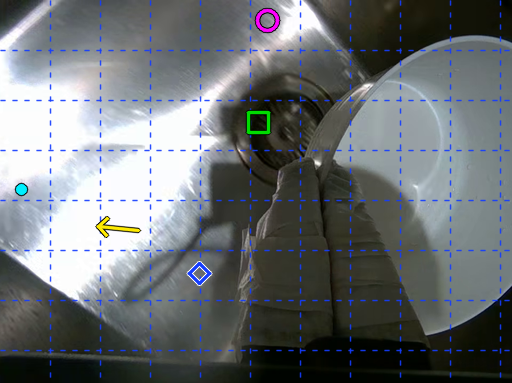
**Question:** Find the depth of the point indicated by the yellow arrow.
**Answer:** Maybe 33 centimetres.

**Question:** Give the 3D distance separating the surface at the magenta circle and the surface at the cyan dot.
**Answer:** roughly 28 centimetres

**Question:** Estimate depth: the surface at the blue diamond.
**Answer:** It's 36 centimetres away.

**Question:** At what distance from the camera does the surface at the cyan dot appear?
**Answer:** That's 32 centimetres.

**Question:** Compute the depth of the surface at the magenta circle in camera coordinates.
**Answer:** It's about 35 centimetres away.

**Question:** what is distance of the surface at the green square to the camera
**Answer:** Maybe 36 centimetres.

